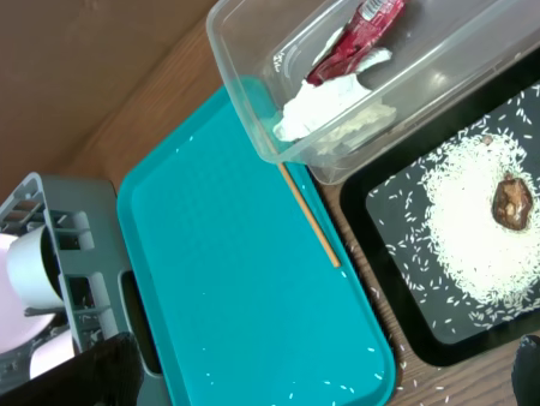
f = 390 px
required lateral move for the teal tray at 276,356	left
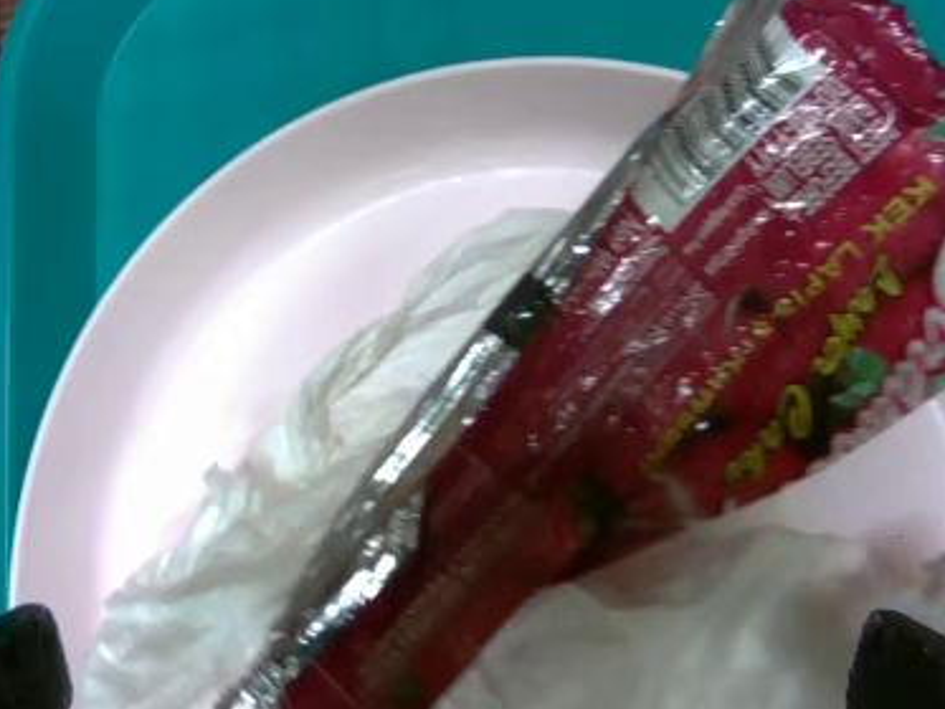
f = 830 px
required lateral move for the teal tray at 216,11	left
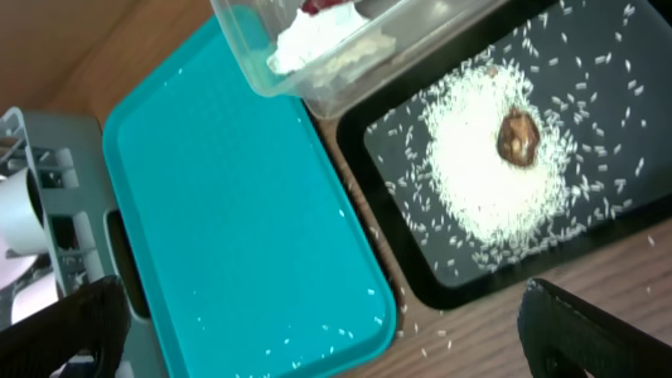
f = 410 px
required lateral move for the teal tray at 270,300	left
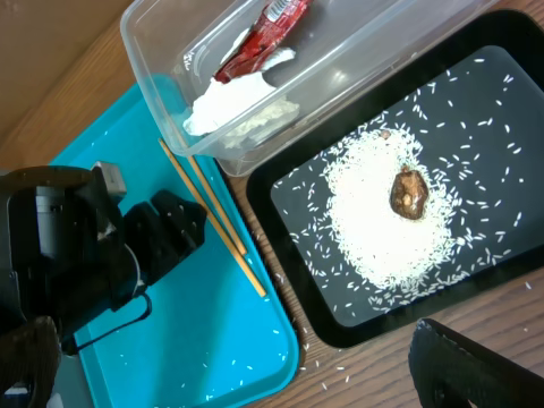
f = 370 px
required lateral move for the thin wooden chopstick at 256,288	right
